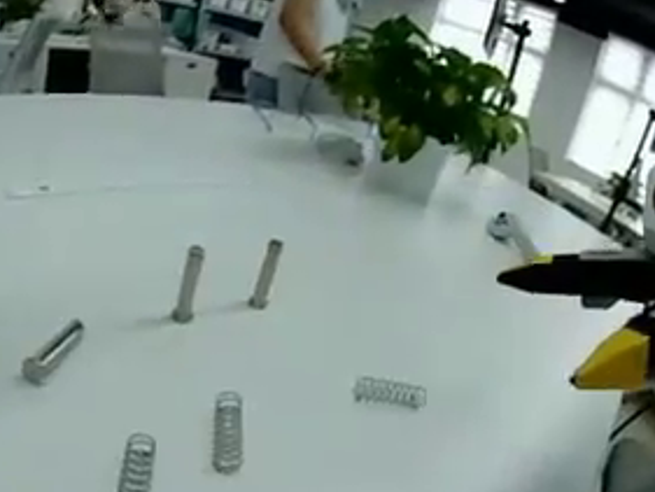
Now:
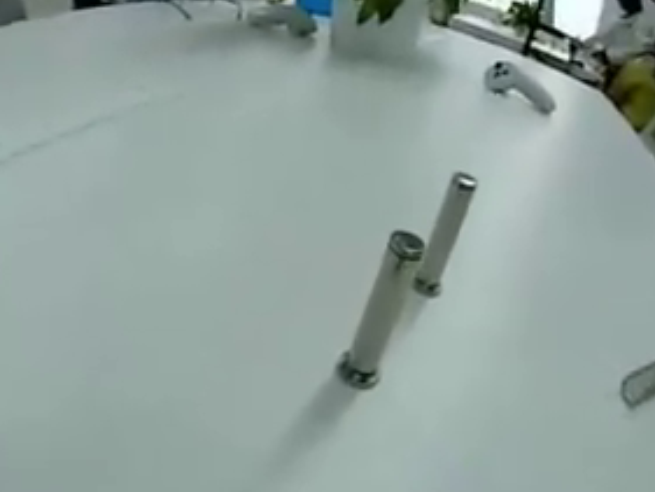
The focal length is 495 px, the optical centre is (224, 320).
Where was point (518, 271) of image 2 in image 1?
[341, 319]
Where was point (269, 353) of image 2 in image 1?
[150, 298]
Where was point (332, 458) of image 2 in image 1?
[146, 334]
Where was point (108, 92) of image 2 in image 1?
[166, 170]
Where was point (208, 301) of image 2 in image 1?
[138, 275]
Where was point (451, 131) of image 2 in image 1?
[394, 248]
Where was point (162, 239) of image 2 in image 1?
[137, 248]
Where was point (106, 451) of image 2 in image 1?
[60, 302]
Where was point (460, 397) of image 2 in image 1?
[231, 343]
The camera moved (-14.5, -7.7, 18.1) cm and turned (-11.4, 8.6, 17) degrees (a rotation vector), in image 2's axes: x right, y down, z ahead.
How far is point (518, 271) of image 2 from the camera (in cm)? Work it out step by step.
Same point in image 1: (341, 319)
Lens distortion: too large to triangulate
Depth ≈ 24.5 cm
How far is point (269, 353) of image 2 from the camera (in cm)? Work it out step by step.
Same point in image 1: (150, 298)
Lens distortion: small
With the camera's turn undone = (150, 298) rotated by (11.4, -8.6, -17) degrees = (51, 232)
Disparity in x = 51 - 269 = -218 px
Pixels from centre = 51 - 224 = -173 px
Depth = (focal length × move right - pixels from centre × move ahead) / disparity = (495 × (-14.5) - (-173) × 18.1) / (-218) = (-7177.5 - (-3131.3)) / (-218) = -4046.2 / (-218) = 18.6 cm
